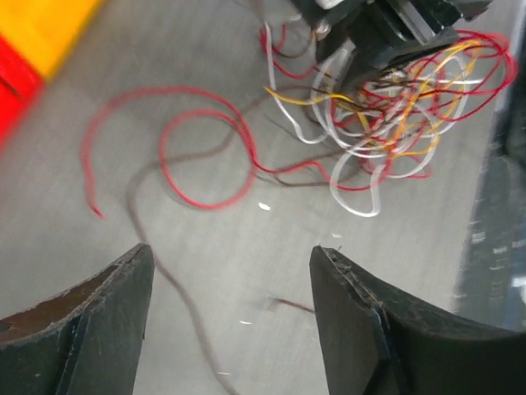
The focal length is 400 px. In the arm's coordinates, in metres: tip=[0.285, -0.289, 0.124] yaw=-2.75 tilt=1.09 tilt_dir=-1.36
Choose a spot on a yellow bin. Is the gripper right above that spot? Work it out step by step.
Yellow bin: pixel (36, 15)
Going straight down, the gripper lands at: (182, 265)
Error right in the picture ≈ -0.087 m
Error up in the picture ≈ 0.121 m
Picture right, in the arm's axes = (cos(yaw), sin(yaw)) = (cos(-2.75), sin(-2.75)) = (-0.924, -0.382)
Picture up, in the arm's axes = (-sin(yaw), cos(yaw)) = (0.382, -0.924)
Move = error right × picture right + error up × picture up = -0.087 × (-0.924, -0.382) + 0.121 × (0.382, -0.924) = (0.127, -0.079) m
Target = tip + move = (0.285, -0.289) + (0.127, -0.079) = (0.412, -0.368) m
Distance to move = √(0.127² + (-0.079)²) = 0.150 m
Lined up (within 0.02 m)? 0.150 ≥ 0.02, so no
